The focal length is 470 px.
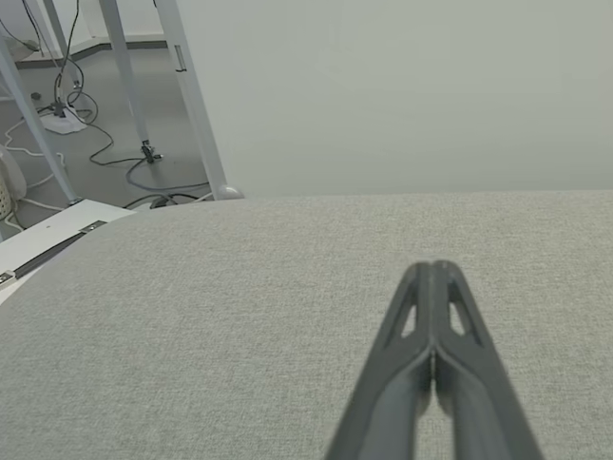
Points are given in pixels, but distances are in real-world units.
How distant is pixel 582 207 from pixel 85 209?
80.1 cm

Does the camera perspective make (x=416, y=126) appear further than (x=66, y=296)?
Yes

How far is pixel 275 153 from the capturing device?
67.6 cm

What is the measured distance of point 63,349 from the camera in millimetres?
319

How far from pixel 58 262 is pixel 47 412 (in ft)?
0.613

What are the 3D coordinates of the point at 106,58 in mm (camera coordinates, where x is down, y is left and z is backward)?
(-845, 962, -2558)

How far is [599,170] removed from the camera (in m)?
0.548

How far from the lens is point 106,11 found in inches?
50.61

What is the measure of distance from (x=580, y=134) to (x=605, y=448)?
1.524 ft

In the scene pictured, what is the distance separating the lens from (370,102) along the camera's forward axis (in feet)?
1.950

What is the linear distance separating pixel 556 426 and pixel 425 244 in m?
0.165

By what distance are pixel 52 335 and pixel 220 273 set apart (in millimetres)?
109

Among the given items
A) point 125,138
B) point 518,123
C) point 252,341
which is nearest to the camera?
point 252,341

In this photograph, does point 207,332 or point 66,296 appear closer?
point 207,332

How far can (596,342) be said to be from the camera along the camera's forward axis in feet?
0.751

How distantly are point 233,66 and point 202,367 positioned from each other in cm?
44.8

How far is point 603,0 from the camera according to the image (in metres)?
0.450

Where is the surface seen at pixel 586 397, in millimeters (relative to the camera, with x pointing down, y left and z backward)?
(84, -137, -204)

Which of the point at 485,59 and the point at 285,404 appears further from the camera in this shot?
the point at 485,59

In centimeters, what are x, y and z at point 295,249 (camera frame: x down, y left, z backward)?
(1.5, 0.8, -36.1)

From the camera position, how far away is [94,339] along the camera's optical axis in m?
0.319

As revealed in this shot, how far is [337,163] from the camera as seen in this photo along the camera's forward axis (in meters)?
0.656

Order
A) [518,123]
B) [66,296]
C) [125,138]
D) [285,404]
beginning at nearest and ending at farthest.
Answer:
[285,404] → [66,296] → [518,123] → [125,138]
